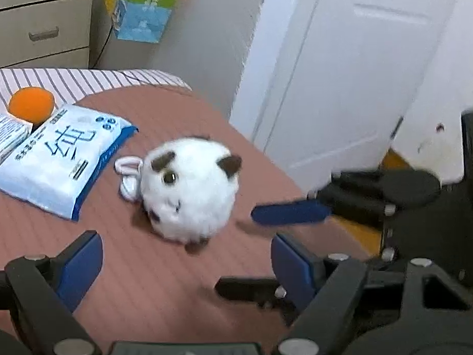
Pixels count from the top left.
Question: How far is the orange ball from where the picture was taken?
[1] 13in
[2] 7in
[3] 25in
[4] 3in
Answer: [1] 13in

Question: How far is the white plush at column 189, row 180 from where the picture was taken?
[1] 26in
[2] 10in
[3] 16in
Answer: [2] 10in

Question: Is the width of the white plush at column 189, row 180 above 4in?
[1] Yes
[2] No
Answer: [2] No

